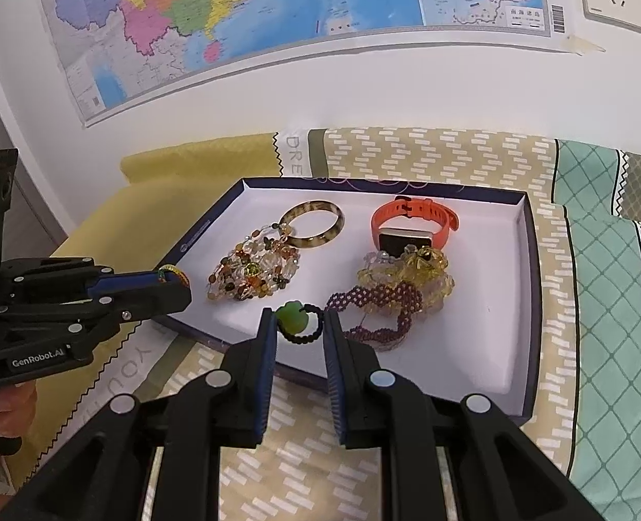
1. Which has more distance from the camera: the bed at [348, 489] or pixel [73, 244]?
pixel [73, 244]
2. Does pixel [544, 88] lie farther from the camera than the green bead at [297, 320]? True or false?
true
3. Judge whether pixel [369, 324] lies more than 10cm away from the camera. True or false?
true
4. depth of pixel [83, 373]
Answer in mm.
223
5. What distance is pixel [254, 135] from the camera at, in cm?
41.4
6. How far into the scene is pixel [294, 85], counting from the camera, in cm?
34.8
